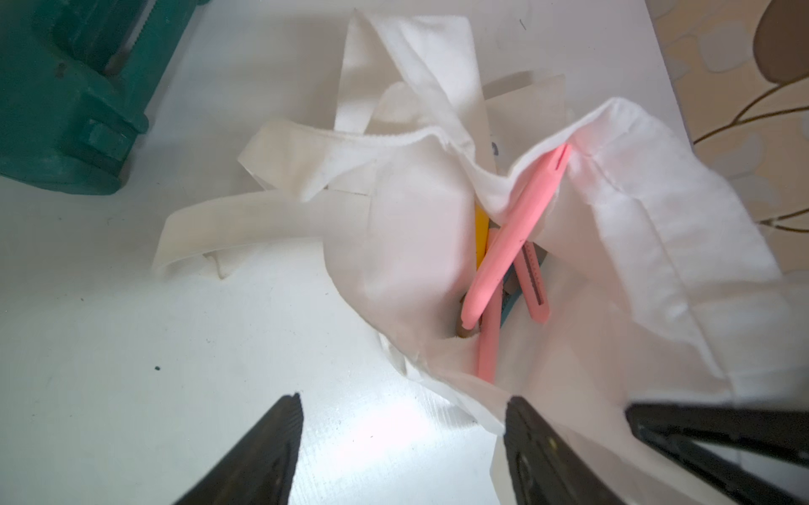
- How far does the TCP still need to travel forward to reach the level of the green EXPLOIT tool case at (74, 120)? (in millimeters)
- 124 millimeters
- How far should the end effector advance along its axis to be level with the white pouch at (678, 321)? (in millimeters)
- 25 millimeters
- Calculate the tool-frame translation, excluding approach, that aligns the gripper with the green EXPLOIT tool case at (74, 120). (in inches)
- 7.9 inches left and 3.1 inches up
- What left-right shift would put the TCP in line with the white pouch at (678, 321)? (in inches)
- 4.3 inches right
